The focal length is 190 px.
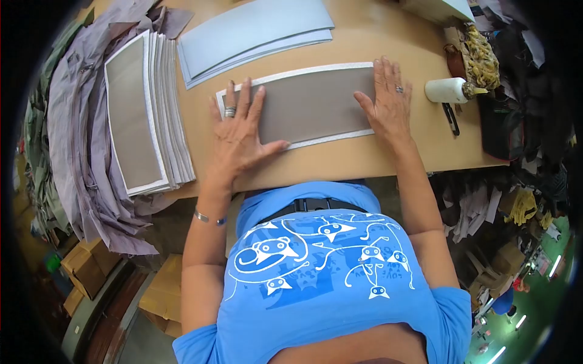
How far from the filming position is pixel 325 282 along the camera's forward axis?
0.167 m

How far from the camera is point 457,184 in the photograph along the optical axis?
2.006 ft

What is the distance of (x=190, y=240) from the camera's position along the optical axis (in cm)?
25.8

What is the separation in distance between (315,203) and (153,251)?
1.308 feet

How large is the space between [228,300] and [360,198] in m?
0.255

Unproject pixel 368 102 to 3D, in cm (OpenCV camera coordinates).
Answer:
(10.5, -13.4, 24.4)

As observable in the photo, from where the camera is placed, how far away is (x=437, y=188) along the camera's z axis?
66.1 centimetres

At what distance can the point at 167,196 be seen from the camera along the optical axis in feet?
1.079

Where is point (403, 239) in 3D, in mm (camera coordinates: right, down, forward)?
(134, 62, 206)

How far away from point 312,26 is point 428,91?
0.794ft

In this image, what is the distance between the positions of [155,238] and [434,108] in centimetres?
196.9

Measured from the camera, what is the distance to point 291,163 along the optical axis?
1.047 feet

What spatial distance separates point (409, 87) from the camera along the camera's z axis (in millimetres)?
244

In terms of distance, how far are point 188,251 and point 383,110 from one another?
0.381m

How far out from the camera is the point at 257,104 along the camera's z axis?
0.252m

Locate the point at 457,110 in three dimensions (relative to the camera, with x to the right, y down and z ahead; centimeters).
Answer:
(35.9, -18.3, 27.3)

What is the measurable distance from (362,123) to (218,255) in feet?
1.061

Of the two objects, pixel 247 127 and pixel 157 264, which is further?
pixel 157 264

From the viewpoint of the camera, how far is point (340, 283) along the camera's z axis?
0.546ft
